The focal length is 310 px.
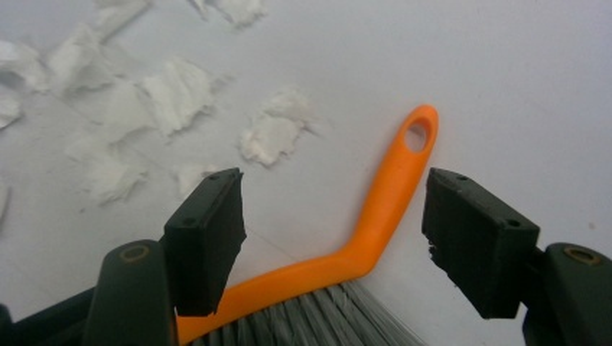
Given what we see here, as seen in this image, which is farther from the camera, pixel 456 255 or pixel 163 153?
pixel 163 153

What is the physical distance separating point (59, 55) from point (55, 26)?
1.18 inches

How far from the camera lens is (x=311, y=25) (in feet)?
0.751

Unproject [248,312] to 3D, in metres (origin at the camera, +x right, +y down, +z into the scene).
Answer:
(-0.028, 0.070, 0.157)

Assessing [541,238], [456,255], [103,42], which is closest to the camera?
[456,255]

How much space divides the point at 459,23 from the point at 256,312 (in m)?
0.240

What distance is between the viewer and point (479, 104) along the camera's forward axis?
21.2 cm

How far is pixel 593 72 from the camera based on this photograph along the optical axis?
220 millimetres

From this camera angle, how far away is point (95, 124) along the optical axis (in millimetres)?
202

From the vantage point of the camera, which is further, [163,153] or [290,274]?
[163,153]

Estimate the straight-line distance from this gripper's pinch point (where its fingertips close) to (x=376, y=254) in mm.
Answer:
75

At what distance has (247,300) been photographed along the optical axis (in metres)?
0.158

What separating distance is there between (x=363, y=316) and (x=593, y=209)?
0.160m

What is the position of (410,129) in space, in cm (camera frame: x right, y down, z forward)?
(6.7, -2.8, 19.9)

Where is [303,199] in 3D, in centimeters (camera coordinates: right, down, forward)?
(-0.1, 1.7, 19.2)

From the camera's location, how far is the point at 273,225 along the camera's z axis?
0.614 feet

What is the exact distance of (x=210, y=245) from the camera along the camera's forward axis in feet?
0.238

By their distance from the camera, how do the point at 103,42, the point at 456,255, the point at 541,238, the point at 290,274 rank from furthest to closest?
the point at 103,42 → the point at 541,238 → the point at 290,274 → the point at 456,255

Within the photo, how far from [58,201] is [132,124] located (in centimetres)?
6.3

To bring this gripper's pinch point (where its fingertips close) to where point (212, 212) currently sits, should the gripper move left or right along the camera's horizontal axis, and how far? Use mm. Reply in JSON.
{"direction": "left", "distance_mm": 31}

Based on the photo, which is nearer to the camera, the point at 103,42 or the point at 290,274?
the point at 290,274

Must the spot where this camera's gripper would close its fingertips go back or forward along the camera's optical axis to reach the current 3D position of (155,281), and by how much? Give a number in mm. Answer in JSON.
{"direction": "back", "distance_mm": 54}

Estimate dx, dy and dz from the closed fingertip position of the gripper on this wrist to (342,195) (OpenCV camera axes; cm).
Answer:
(1.4, 0.7, 8.1)

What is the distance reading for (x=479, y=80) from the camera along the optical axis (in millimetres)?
217

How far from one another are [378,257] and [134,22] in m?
0.234

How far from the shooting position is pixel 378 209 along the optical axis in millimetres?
177

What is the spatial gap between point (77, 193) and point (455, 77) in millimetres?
259
